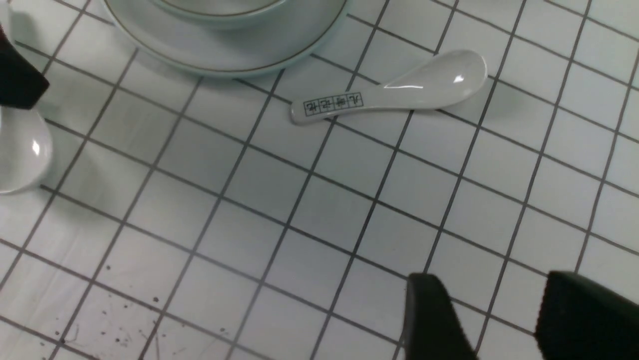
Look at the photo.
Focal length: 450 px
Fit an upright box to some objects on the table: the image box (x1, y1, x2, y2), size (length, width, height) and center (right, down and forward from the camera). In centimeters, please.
- white ceramic spoon: [291, 50, 487, 125]; [13.1, 3.4, 2.8]; [4.6, -6.0, 31.2] cm

